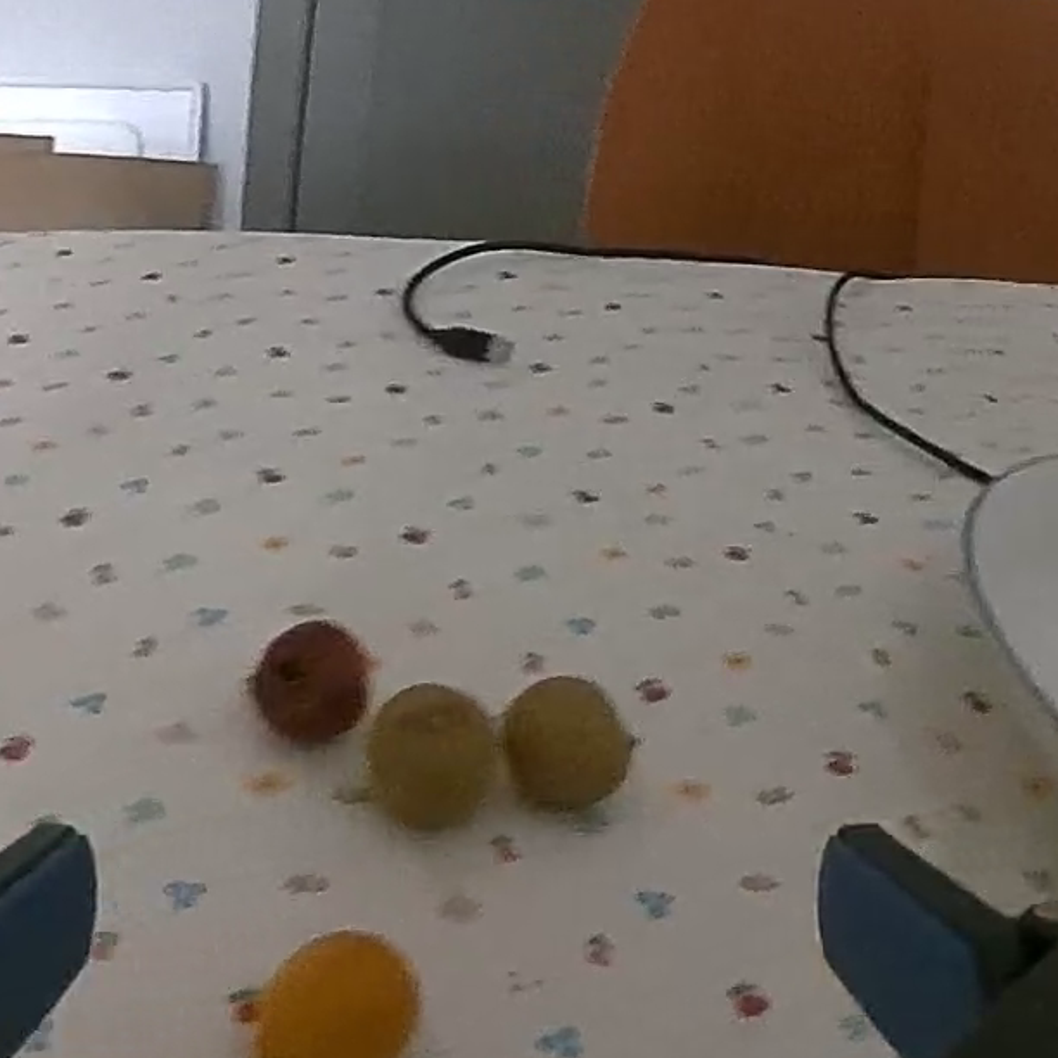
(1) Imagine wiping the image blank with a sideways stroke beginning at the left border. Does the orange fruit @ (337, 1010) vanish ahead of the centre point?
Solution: Yes
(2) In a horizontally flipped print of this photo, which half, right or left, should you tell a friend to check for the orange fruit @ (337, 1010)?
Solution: Right
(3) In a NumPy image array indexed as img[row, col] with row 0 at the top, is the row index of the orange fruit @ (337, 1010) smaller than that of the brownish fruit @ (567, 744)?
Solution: No
